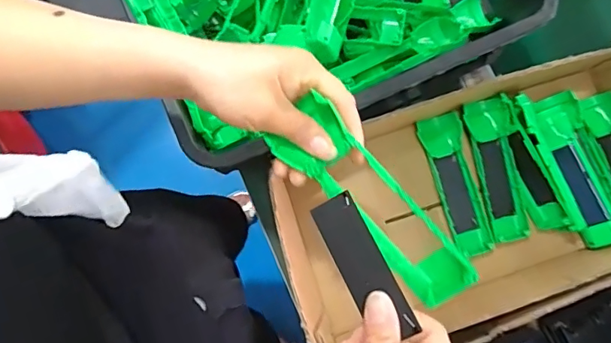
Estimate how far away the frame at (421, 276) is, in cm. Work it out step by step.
Endpoints: (297, 106), (476, 284)
Physical size: about 16.7 cm
Size in pixels = sqrt((476 - 297)^2 + (284 - 106)^2) = 252 px
Focal length: about 480 px
Depth = focal length * physical size / size in pixels = 480 * 16.7 / 252 = 31.8 cm
